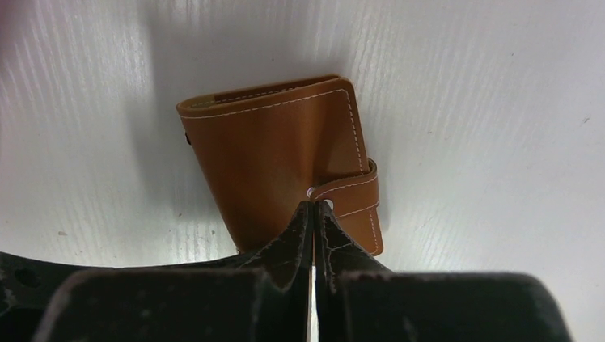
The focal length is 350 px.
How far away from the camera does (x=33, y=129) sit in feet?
0.55

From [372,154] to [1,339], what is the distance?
148 millimetres

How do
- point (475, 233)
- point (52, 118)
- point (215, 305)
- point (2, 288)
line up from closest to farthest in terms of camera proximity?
point (215, 305) < point (2, 288) < point (52, 118) < point (475, 233)

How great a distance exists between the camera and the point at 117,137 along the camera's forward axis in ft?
0.55

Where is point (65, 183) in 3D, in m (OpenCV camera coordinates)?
(-0.120, 0.007, 0.182)

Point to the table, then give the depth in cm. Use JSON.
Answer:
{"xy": [501, 94], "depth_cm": 15.7}

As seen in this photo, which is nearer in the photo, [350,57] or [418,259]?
[350,57]

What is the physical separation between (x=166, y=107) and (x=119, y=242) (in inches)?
3.60

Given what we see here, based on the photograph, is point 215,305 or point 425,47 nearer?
point 215,305

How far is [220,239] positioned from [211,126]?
0.08 metres

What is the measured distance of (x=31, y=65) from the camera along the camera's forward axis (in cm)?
15.1

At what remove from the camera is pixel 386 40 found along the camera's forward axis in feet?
0.48

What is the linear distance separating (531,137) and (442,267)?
0.308 feet

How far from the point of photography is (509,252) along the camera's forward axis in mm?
209

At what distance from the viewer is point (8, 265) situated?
106 mm

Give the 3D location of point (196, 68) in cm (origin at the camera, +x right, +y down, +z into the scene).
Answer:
(-4.6, -4.4, 15.2)

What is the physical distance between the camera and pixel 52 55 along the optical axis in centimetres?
14.9

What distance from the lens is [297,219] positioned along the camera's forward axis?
0.12 metres
